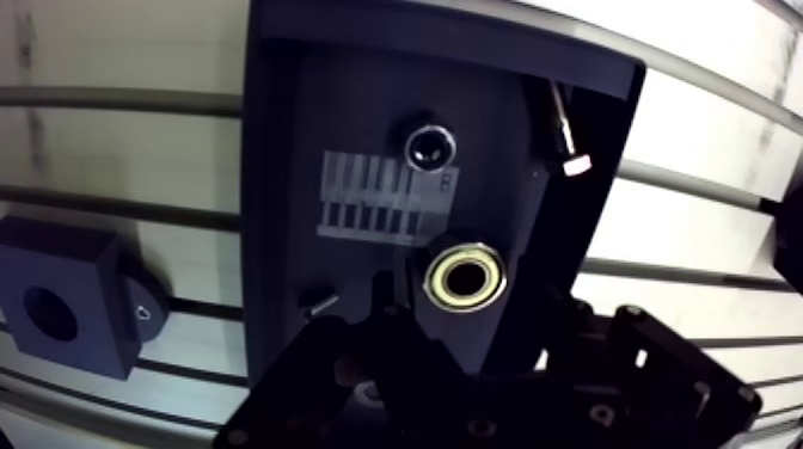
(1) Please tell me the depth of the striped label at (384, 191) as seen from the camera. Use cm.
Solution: Approx. 17.2 cm
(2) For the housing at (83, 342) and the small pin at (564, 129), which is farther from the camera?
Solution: The housing
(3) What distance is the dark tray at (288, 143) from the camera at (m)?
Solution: Approx. 0.161 m
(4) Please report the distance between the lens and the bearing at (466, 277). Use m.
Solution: Approx. 0.181 m
